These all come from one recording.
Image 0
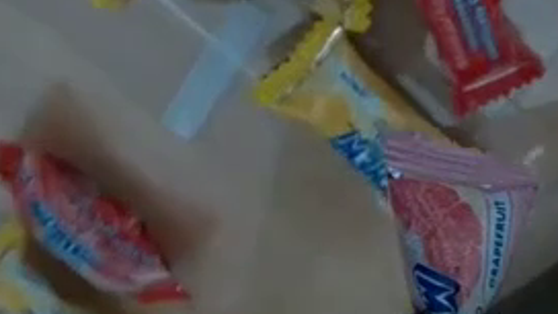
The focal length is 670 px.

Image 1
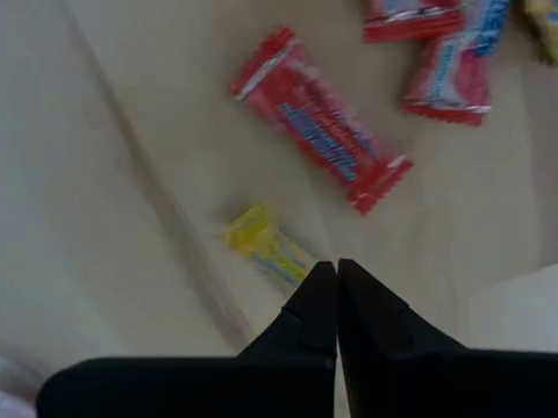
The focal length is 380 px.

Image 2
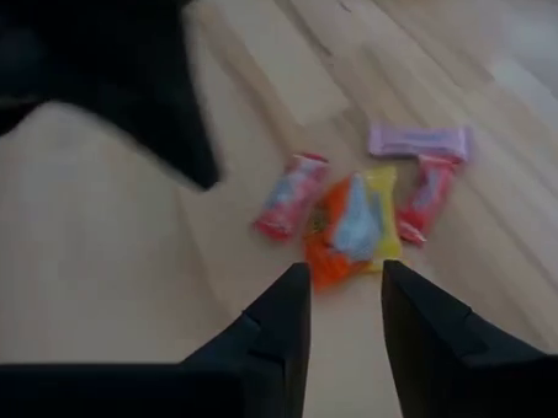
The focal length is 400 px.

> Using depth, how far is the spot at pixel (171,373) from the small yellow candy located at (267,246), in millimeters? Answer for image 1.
103
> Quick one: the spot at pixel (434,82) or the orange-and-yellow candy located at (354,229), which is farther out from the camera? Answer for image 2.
spot at pixel (434,82)
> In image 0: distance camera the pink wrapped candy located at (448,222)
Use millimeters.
100
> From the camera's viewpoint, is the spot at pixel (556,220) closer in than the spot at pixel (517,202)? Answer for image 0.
No
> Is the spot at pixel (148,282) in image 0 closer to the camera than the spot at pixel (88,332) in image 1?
No
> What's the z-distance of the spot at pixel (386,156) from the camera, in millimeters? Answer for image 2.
250
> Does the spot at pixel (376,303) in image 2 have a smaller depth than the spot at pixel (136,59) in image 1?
No
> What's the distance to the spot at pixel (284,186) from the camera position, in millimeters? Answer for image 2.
251
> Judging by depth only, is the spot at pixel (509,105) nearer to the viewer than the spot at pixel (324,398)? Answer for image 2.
No
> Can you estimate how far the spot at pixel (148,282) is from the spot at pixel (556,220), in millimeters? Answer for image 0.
112
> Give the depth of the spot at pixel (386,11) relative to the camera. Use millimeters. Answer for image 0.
147
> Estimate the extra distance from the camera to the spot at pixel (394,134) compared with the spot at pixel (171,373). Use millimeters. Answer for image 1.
89
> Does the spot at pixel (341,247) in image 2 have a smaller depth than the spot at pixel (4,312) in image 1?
No
